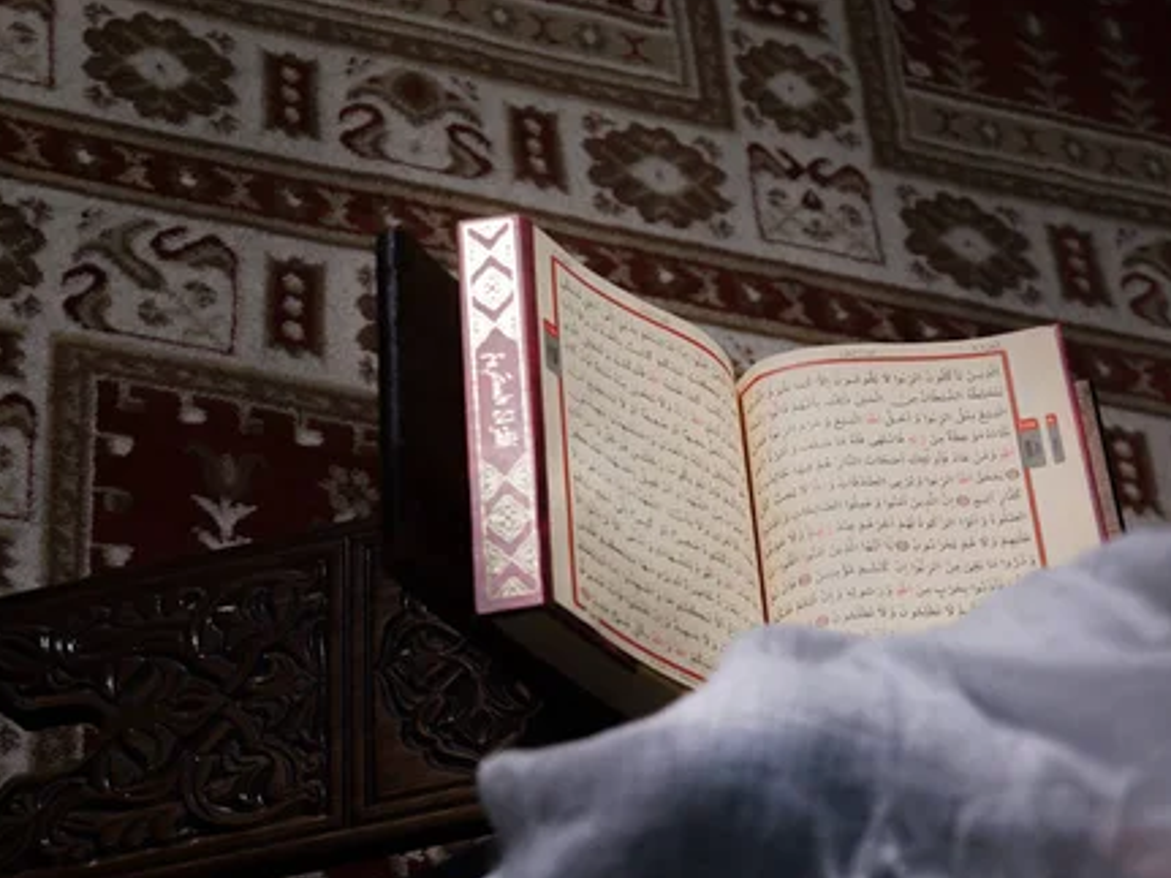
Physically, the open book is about 0.33 m in length.
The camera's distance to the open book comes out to 1.58 m.
